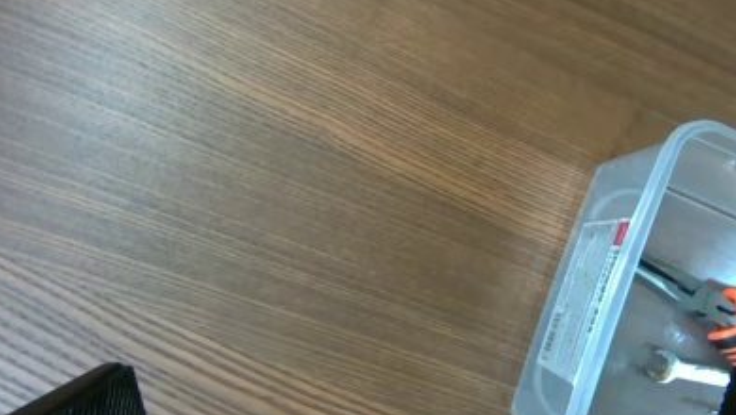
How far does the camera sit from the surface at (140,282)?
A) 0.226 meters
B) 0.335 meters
B

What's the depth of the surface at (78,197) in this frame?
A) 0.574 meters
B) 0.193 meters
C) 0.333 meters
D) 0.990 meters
C

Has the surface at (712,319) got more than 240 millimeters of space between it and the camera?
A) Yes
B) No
A

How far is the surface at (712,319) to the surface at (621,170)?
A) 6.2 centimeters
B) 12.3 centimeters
B

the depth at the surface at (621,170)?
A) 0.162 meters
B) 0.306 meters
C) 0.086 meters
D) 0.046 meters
B

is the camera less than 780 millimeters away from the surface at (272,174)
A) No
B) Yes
B

